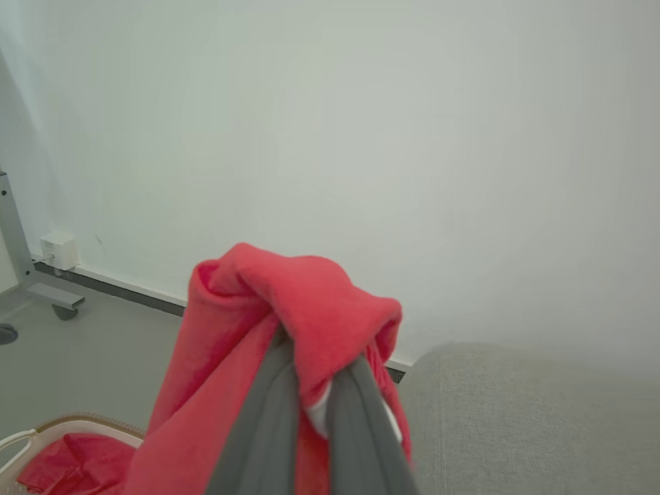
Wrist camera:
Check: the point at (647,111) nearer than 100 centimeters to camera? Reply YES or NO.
YES

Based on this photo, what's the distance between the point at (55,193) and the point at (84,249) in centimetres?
16.9

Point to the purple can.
not in this picture

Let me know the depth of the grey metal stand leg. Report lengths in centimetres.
79.7

